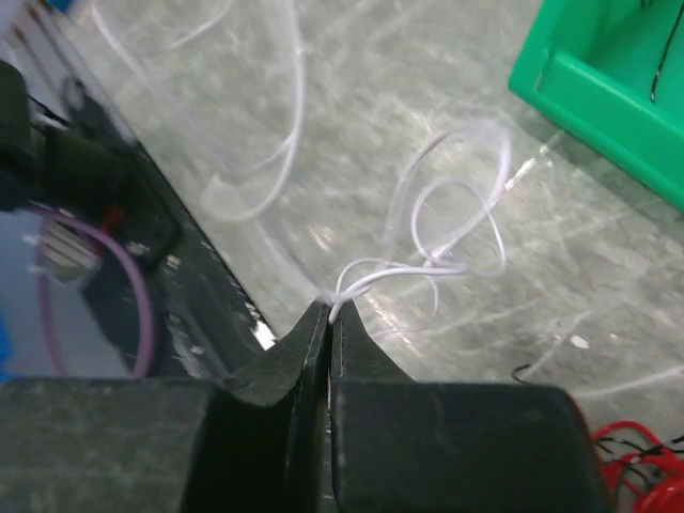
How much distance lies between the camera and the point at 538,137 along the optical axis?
23.6cm

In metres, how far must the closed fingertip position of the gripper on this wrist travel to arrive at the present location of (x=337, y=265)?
0.127

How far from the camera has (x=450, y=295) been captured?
0.243 meters

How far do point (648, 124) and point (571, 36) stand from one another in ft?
0.200

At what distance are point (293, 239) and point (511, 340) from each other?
0.503 feet

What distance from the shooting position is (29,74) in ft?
1.516

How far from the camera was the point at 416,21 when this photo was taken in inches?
10.97

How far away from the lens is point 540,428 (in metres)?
0.031

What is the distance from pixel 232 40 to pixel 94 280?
0.776 ft

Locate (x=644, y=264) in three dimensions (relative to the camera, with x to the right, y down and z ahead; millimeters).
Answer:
(146, 5, 206)

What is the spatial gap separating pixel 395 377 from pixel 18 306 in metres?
0.462

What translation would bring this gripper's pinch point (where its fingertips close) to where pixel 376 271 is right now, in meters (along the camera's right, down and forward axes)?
(0.022, -0.008, 0.114)

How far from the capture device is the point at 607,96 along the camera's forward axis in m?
0.185

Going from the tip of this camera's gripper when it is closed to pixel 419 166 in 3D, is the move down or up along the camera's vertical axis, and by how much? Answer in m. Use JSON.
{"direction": "up", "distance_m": 0.074}

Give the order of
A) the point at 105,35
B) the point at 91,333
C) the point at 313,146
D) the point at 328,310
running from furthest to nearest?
the point at 105,35 > the point at 91,333 > the point at 313,146 > the point at 328,310

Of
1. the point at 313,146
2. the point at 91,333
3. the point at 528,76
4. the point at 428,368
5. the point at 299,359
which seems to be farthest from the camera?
the point at 91,333

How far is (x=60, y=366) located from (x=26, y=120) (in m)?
0.208

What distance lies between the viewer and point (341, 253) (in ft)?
0.903

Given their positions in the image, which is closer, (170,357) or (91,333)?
(170,357)

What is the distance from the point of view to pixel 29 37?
0.474 metres

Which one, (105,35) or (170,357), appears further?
(105,35)

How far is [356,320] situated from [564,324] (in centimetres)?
14.8

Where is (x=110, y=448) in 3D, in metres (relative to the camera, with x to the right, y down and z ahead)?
(-0.018, 0.014, 0.031)

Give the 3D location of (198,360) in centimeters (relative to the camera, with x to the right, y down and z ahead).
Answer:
(-11.1, 7.8, 30.6)

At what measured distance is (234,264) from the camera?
310mm

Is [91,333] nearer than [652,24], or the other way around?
[652,24]

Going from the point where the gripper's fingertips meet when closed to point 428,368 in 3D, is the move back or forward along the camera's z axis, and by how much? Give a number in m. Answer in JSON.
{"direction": "forward", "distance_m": 0.093}
